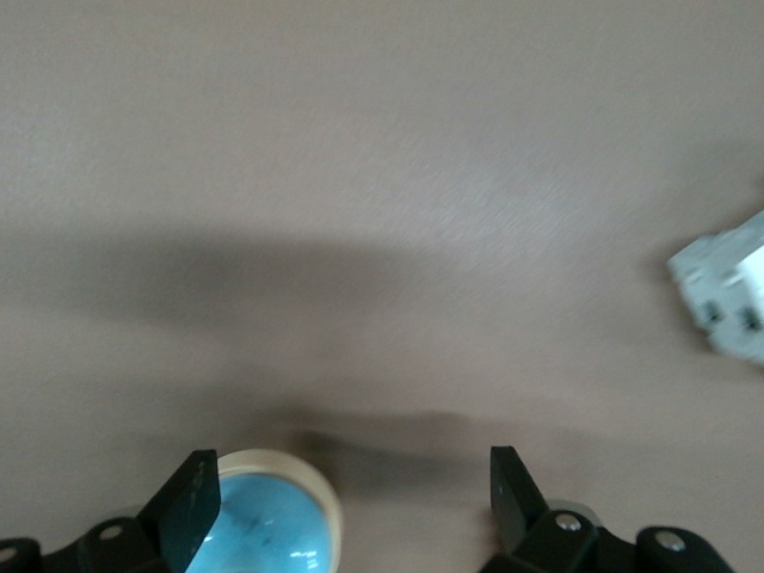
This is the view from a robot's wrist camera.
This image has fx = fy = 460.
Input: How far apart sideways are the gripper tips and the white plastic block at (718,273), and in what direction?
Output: 11.7 cm right
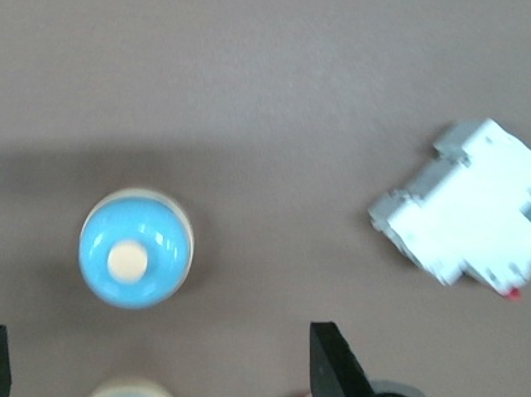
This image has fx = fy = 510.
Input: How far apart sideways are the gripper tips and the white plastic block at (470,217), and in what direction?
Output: 14.5 cm right
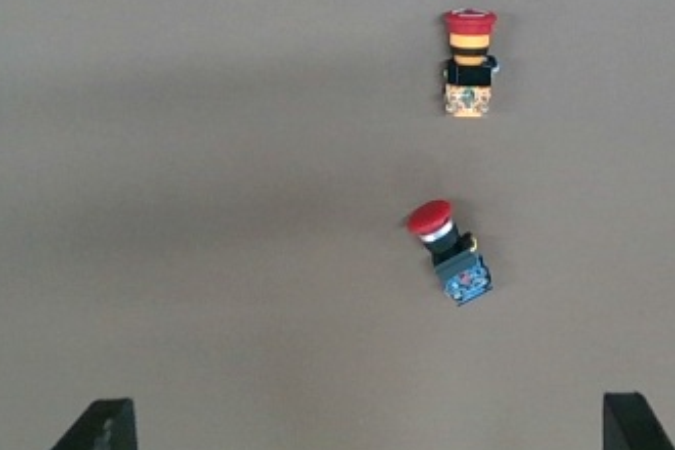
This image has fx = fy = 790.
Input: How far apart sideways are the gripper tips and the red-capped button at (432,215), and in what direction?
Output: 2.3 cm right
